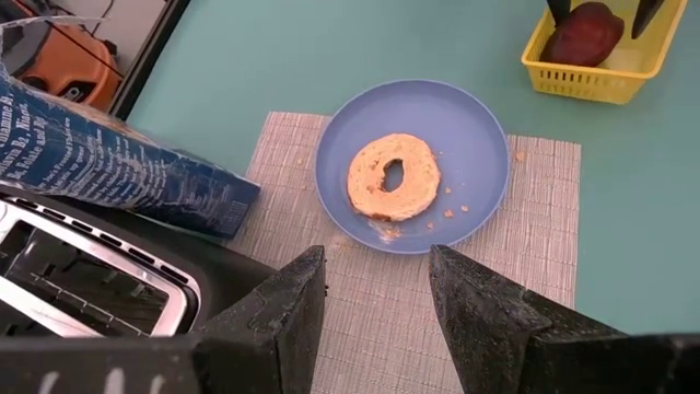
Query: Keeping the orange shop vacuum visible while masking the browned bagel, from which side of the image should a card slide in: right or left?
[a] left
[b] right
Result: b
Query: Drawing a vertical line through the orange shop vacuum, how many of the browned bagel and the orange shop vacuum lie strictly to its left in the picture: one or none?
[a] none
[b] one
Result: a
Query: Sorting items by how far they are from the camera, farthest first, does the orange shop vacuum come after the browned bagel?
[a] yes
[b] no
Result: b
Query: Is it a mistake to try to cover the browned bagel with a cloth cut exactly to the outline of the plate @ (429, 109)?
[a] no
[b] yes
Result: a
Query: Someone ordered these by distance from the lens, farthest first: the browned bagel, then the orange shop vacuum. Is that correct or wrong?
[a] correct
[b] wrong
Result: b
